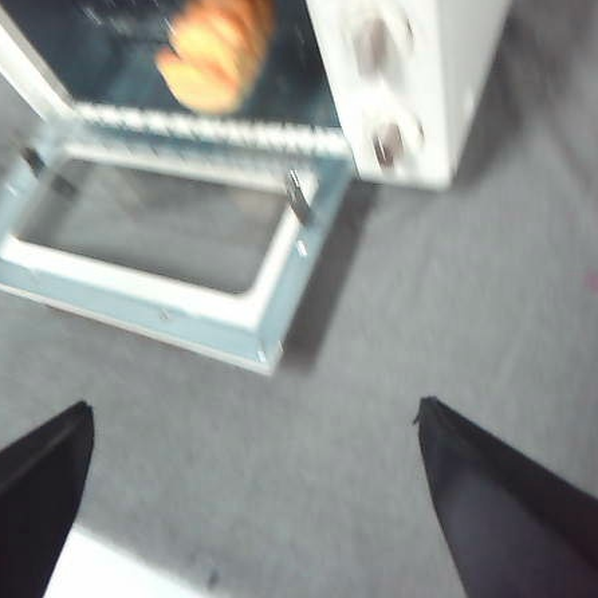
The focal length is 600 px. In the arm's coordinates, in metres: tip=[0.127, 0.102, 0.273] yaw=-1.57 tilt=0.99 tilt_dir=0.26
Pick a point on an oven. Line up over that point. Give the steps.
Oven: pixel (420, 35)
Spot straight below the gripper: (424, 576)
Gap right in the image ≈ 0.050 m
Gap up in the image ≈ 0.223 m
Image right, in the arm's axes = (cos(yaw), sin(yaw)) = (cos(-1.57), sin(-1.57)) = (0.001, -1.000)
Image up, in the arm's axes = (-sin(yaw), cos(yaw)) = (1.000, 0.001)
Move = gap right × image right + gap up × image up = 0.050 × (0.001, -1.000) + 0.223 × (1.000, 0.001) = (0.223, -0.050) m
New position = tip + move = (0.127, 0.102) + (0.223, -0.050) = (0.350, 0.052) m
Length of the move = √(0.223² + (-0.050)²) = 0.229 m
Already lined up (within 0.02 m)? 0.229 ≥ 0.02, so no
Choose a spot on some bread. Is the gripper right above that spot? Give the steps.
Bread: pixel (211, 42)
Spot straight below the gripper: (424, 576)
Gap right in the image ≈ -0.075 m
Gap up in the image ≈ 0.299 m
Image right, in the arm's axes = (cos(yaw), sin(yaw)) = (cos(-1.57), sin(-1.57)) = (0.001, -1.000)
Image up, in the arm's axes = (-sin(yaw), cos(yaw)) = (1.000, 0.001)
Move = gap right × image right + gap up × image up = -0.075 × (0.001, -1.000) + 0.299 × (1.000, 0.001) = (0.299, 0.075) m
New position = tip + move = (0.127, 0.102) + (0.299, 0.075) = (0.426, 0.177) m
Length of the move = √(0.299² + 0.075²) = 0.308 m
Lined up (within 0.02 m)? 0.308 ≥ 0.02, so no
